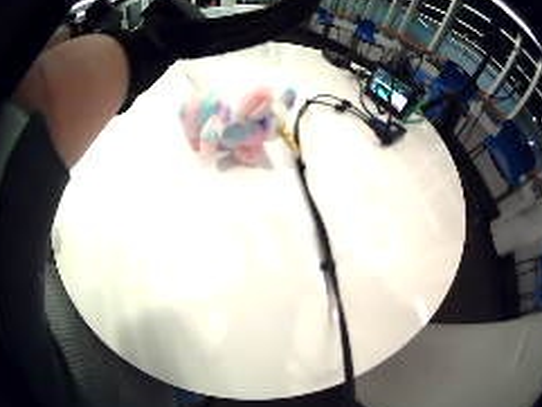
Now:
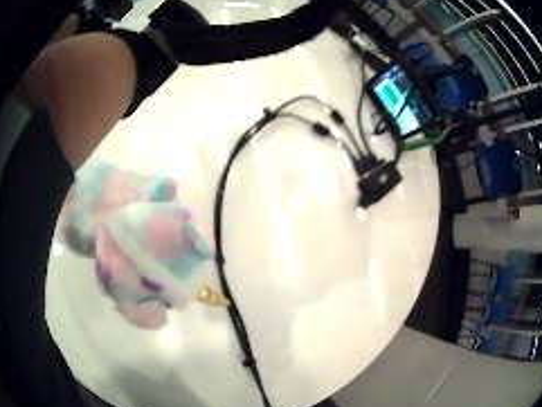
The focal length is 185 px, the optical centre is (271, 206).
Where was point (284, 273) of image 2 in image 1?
[340, 180]
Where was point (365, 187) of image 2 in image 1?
[380, 133]
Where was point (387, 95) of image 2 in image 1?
[378, 88]
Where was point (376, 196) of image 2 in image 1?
[391, 138]
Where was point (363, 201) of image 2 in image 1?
[382, 142]
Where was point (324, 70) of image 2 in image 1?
[334, 84]
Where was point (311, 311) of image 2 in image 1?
[370, 214]
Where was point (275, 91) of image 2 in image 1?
[307, 93]
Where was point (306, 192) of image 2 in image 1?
[341, 137]
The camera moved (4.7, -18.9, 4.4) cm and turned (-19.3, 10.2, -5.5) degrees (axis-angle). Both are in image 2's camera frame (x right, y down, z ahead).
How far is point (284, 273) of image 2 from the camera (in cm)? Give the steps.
Same point in image 1: (340, 180)
Lens distortion: small
Without the rotation = (340, 180) rotated by (19.3, -10.2, 5.5) degrees = (315, 120)
Shift in y = 120 − 273 = -153 px
Pixels from centre = 120 − 206 = -86 px
Depth = (focal length × move down − pixels from centre × move ahead) / shift = (185 × (-18.9) − (-86) × 4.4) / (-153) = (-3496.5 − (-378.4)) / (-153) = -3118.1 / (-153) = 20.4 cm
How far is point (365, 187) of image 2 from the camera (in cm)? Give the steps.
Same point in image 1: (380, 133)
Lens distortion: too large to triangulate
Depth ≈ 21.7 cm
